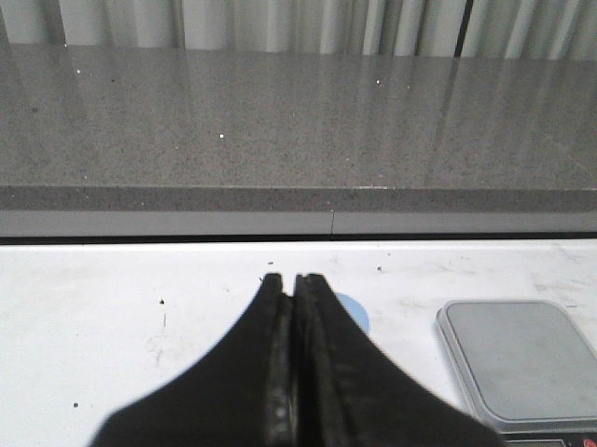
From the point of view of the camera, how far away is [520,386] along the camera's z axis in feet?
1.417

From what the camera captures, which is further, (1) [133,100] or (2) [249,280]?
(1) [133,100]

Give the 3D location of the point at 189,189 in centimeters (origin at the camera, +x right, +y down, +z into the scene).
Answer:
(-14.2, -1.7, 59.2)

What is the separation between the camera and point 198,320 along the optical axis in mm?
528

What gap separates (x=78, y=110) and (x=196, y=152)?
253 millimetres

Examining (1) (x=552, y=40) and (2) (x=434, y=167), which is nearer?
(2) (x=434, y=167)

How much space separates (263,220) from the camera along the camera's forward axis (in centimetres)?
63.6

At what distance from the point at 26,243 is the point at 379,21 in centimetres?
89.5

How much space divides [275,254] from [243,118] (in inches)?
10.52

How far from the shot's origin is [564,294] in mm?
589

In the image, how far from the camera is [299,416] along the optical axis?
0.094 metres

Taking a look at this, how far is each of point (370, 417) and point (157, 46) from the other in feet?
3.853

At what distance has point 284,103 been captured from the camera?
33.14 inches

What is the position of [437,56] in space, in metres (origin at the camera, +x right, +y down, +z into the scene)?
(0.346, -0.369, 1.157)

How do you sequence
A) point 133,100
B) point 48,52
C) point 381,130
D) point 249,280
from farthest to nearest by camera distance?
point 48,52 > point 133,100 > point 381,130 > point 249,280

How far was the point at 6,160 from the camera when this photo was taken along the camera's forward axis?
2.037ft

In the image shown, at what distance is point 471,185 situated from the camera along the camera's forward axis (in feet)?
2.047

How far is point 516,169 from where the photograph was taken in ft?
2.185

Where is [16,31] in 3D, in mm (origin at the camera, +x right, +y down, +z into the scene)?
(-644, -391, 1049)

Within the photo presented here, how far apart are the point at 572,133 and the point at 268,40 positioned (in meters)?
0.690

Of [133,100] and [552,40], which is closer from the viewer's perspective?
[133,100]

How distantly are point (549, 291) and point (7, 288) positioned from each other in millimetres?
674

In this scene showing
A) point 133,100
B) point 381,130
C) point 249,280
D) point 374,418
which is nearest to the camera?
point 374,418
